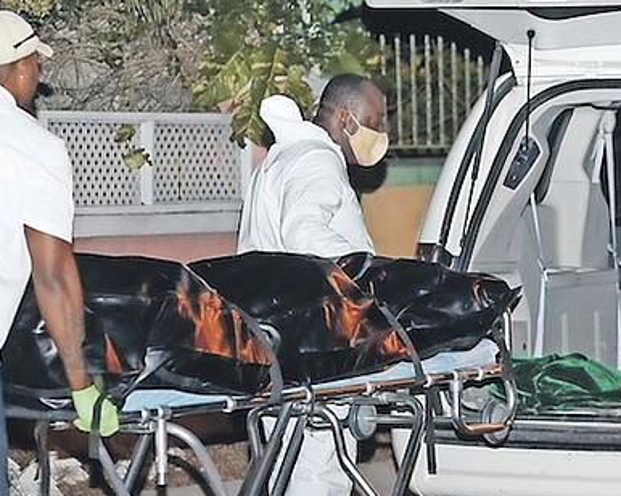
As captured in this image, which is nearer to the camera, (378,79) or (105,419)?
(105,419)

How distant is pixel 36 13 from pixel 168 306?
1065 cm

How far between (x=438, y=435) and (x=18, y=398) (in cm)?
341

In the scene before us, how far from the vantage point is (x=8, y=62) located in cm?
1288

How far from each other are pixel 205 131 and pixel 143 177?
33.7 inches

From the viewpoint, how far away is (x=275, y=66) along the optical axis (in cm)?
2435

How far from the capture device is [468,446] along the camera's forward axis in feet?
53.0

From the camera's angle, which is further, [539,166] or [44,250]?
[539,166]

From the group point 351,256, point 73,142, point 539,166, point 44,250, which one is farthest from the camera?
point 73,142

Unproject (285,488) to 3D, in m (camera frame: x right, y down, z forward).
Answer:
(-0.08, 0.74, 14.48)

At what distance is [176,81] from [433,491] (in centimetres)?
954

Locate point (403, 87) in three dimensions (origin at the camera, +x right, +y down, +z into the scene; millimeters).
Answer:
(518, -896, 26417)

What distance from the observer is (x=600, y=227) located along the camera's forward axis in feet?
62.9

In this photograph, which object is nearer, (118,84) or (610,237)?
(610,237)

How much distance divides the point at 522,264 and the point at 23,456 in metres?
3.87

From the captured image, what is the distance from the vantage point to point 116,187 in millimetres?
24022

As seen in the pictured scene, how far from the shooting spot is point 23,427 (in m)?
20.9

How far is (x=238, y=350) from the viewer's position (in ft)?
42.9

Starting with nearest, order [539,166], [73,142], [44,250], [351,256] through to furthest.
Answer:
[44,250], [351,256], [539,166], [73,142]

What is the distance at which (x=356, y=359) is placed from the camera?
13.9 metres

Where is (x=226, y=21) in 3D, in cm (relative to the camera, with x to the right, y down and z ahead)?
(-44, -118, 2461)

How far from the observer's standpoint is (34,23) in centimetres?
2398

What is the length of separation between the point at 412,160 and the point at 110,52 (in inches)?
79.7
